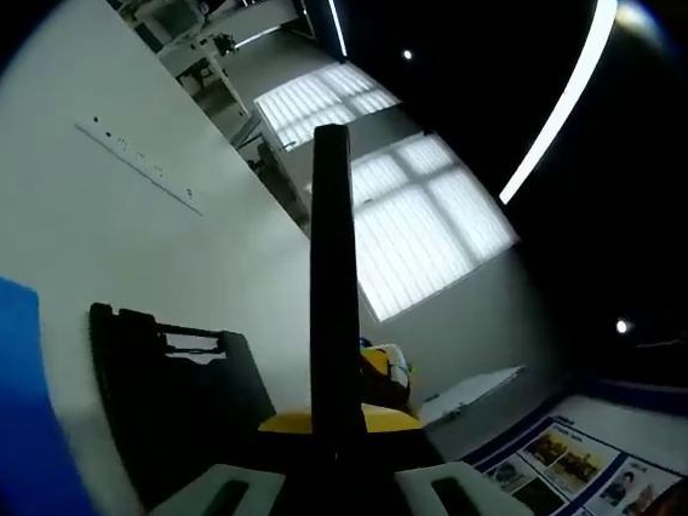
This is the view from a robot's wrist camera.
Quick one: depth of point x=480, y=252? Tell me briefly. Roughly 230 cm from the viewpoint.
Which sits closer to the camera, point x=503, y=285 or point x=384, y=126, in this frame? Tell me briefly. Going with point x=503, y=285.
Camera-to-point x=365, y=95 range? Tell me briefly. Roughly 315 cm from the viewpoint.
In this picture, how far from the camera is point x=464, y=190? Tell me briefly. It's about 249 cm away.
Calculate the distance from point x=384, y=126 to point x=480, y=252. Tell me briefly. Looks like 188 cm.
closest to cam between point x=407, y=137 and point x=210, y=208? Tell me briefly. I'd say point x=210, y=208.
